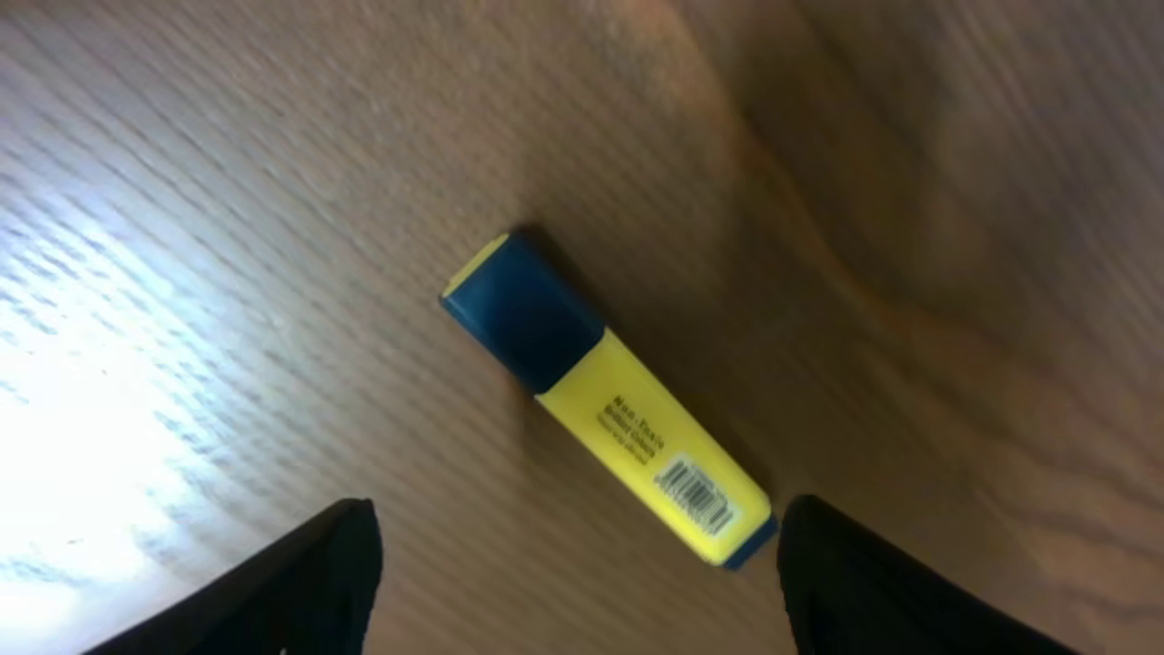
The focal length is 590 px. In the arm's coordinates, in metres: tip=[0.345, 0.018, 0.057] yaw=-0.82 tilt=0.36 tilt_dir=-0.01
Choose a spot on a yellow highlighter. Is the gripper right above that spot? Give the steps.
Yellow highlighter: at (610, 423)
Spot straight below the gripper: (513, 413)
Offset right in the picture ~ 0.022 m
Offset up in the picture ~ 0.001 m
Picture right, in the arm's axes = (cos(yaw), sin(yaw)) = (cos(-0.82), sin(-0.82)) = (0.682, -0.731)
Picture up, in the arm's axes = (-sin(yaw), cos(yaw)) = (0.731, 0.682)
Move = offset right * picture right + offset up * picture up = 0.022 * (0.682, -0.731) + 0.001 * (0.731, 0.682) = (0.016, -0.015) m
New position = tip + move = (0.345, 0.018) + (0.016, -0.015) = (0.361, 0.003) m
Length of the move = sqrt(0.016**2 + (-0.015)**2) = 0.022 m
Lined up (within 0.02 m)? 0.022 >= 0.02, so no
